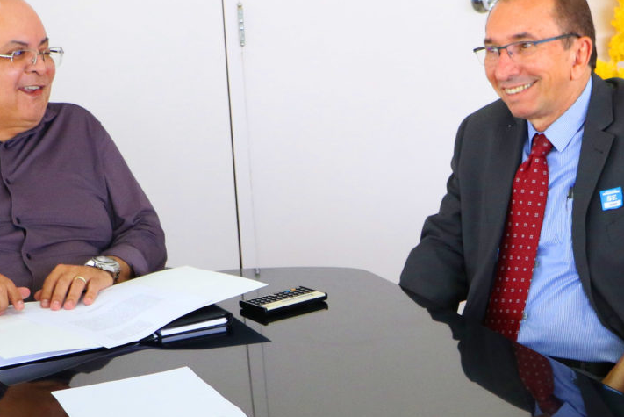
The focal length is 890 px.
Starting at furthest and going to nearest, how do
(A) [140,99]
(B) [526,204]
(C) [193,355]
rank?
(A) [140,99], (B) [526,204], (C) [193,355]

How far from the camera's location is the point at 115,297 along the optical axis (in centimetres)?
172

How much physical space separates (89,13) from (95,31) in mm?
61

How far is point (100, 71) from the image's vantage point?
2.97 metres

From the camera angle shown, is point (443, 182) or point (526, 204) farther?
point (443, 182)

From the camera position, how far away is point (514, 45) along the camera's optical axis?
78.5 inches

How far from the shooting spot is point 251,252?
3302 mm

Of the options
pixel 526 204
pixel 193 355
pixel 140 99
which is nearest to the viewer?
pixel 193 355

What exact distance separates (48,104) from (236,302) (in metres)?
0.94

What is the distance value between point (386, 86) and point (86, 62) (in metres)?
1.13

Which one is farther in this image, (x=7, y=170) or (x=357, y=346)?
(x=7, y=170)

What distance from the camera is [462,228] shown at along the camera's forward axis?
2.06m

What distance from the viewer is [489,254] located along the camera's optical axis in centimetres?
195

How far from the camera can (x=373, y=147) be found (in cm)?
341

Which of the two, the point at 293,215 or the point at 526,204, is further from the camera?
the point at 293,215

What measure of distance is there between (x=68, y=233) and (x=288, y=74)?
4.28 ft

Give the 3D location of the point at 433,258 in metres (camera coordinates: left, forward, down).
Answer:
(-0.28, 2.05, 0.11)

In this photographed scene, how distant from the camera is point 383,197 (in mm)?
3459

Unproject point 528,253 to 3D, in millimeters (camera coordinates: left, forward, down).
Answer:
(-466, 1950, 96)

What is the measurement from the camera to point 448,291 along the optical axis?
202 centimetres

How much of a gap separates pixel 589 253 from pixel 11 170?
1.35 metres

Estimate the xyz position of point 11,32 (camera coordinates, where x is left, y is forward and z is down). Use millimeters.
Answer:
(734, 2147, -429)

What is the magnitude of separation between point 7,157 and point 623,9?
8.09ft
